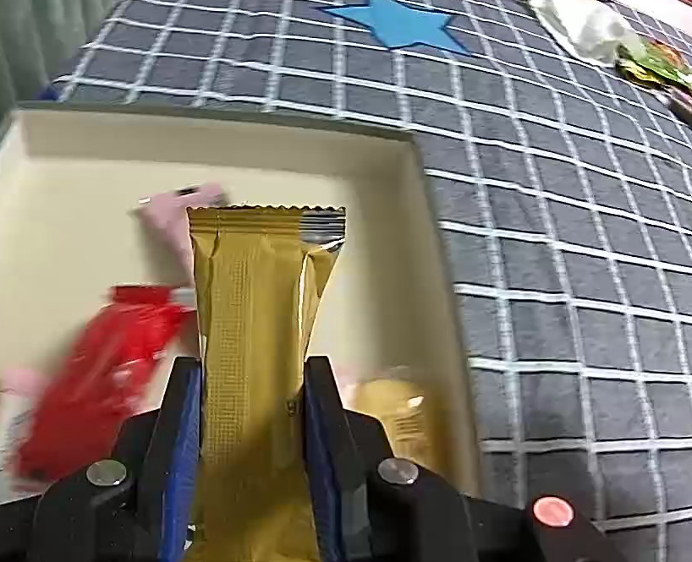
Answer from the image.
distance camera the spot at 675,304 ~0.269 metres
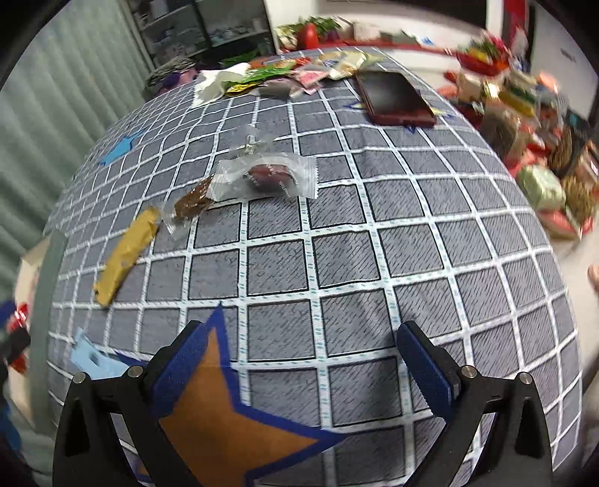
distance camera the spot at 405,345 ~0.095 metres
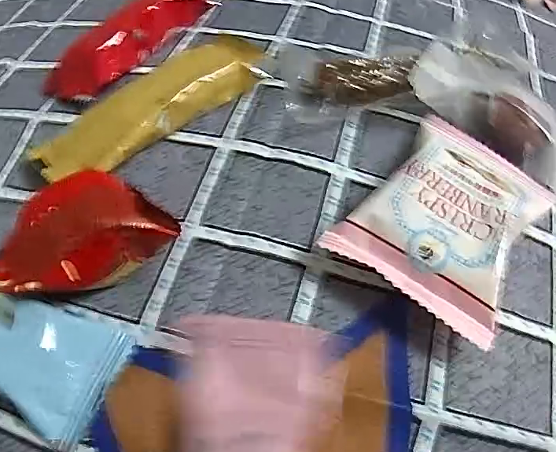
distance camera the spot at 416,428 ~0.117 metres
